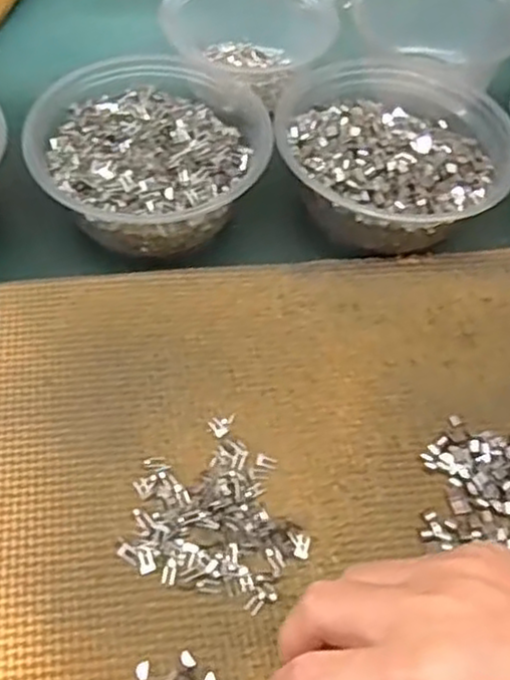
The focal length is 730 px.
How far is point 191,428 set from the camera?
359 mm

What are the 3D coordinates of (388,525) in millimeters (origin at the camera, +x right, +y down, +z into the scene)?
(61, 85, 340)

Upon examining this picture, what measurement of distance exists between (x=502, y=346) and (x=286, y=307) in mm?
119

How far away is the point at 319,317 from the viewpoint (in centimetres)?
40.6

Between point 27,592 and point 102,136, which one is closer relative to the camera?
point 27,592

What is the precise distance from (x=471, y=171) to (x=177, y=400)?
0.212m

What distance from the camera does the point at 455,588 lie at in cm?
24.7

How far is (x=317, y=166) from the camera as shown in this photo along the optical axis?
0.412 metres

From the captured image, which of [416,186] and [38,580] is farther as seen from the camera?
[416,186]

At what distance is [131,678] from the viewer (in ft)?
0.967

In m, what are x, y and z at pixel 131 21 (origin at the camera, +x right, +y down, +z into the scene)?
(-0.099, -0.255, 0.570)

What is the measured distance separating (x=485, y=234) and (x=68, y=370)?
25.9 centimetres

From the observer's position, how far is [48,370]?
1.222 ft

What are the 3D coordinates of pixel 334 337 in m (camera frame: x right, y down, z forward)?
(0.043, -0.001, 0.399)

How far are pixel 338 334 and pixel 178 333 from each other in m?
0.088

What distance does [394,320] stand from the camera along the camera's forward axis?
1.343 feet

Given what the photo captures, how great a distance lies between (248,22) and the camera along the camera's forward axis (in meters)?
0.522

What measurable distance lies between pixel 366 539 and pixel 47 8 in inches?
18.47

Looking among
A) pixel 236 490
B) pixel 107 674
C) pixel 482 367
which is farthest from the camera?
pixel 482 367

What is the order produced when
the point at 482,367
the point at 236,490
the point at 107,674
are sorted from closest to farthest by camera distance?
the point at 107,674
the point at 236,490
the point at 482,367

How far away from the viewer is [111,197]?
39.1 cm

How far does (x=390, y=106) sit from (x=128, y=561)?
1.065ft

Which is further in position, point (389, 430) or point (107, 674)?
point (389, 430)
